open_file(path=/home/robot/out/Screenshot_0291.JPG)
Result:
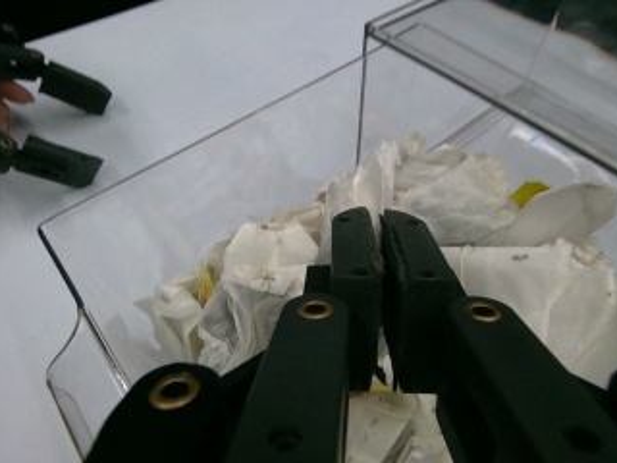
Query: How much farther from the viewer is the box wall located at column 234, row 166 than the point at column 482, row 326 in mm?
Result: Around 220 millimeters
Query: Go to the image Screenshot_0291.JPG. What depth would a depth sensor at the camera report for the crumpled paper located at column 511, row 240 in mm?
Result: Around 148 millimeters
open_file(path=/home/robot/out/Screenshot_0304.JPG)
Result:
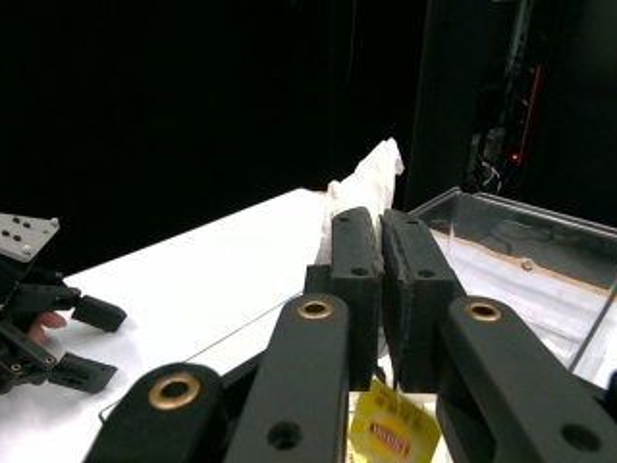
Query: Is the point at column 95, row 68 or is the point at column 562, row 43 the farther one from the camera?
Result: The point at column 562, row 43
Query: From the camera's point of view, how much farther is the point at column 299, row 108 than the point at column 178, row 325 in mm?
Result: Around 1162 millimeters
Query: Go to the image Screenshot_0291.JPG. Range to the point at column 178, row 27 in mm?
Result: Around 391 millimeters
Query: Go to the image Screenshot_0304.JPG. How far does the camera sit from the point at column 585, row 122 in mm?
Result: Around 1503 millimeters
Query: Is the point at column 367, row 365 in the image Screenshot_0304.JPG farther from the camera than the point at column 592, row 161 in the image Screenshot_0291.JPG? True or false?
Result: False
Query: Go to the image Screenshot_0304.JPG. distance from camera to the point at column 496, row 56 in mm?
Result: Around 1711 millimeters
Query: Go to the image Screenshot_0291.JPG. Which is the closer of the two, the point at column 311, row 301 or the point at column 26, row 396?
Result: The point at column 311, row 301
